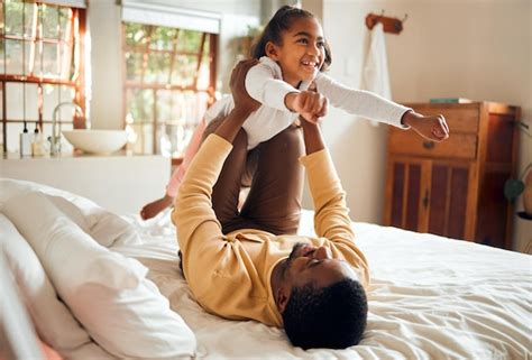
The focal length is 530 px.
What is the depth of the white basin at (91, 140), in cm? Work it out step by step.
Edges: (62, 134), (128, 136)
True size: about 39.1 cm
Apparent size = sqrt((128 - 62)^2 + (136 - 134)^2) = 66 px
Distance = focal length * true size / apparent size = 530 * 39.1 / 66 = 314.0 cm
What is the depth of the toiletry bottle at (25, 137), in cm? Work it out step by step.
Edges: (25, 122), (25, 156)
True size: about 19.5 cm
Apparent size = 156 - 122 = 34 px
Distance = focal length * true size / apparent size = 530 * 19.5 / 34 = 304.0 cm
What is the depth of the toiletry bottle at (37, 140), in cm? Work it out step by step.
Edges: (37, 124), (36, 156)
True size: about 18.9 cm
Apparent size = sqrt((37 - 36)^2 + (156 - 124)^2) = 32 px
Distance = focal length * true size / apparent size = 530 * 18.9 / 32 = 313.0 cm
